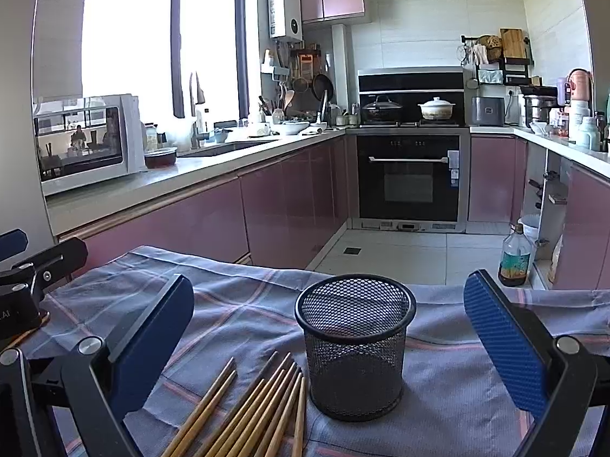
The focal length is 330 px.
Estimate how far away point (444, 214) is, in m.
2.38
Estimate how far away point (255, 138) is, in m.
2.01
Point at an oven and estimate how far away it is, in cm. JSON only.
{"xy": [409, 178], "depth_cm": 240.9}
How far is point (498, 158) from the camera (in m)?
2.13
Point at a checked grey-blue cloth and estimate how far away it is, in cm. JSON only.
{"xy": [460, 449], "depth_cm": 17.2}
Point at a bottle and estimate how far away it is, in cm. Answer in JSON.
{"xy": [516, 257], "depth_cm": 153.5}
